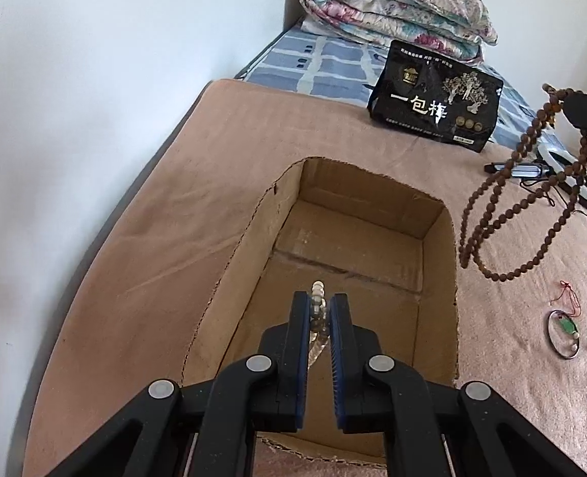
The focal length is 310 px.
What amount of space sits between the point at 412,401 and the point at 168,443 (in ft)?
0.190

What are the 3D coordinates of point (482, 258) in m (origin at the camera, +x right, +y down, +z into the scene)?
(0.236, 0.027, 0.342)

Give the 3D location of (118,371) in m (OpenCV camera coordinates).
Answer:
(-0.146, 0.111, 0.215)

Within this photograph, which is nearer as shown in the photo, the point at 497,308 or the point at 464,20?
the point at 497,308

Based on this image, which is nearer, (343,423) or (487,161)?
(343,423)

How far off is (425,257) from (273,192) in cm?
17.3

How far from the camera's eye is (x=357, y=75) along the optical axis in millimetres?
704

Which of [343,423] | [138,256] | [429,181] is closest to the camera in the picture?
[343,423]

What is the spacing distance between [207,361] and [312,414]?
0.290 ft

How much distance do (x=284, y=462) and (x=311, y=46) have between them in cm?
102.0

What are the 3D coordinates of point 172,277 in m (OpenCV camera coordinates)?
(-0.114, 0.038, 0.278)

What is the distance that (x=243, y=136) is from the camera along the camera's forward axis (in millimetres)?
436

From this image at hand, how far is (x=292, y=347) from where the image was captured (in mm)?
89

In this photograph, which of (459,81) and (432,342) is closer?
(432,342)

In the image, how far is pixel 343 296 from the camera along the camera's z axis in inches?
4.60

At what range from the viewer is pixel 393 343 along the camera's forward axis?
25.9 cm

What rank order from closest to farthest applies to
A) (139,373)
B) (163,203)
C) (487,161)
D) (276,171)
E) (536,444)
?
(536,444) → (139,373) → (163,203) → (276,171) → (487,161)

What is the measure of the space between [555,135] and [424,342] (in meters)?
1.036

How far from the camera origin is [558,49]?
3.389ft

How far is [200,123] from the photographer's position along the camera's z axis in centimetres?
44.2

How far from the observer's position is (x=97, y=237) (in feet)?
1.003

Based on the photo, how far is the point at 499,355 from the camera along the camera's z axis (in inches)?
10.16

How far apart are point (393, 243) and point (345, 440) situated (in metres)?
0.210
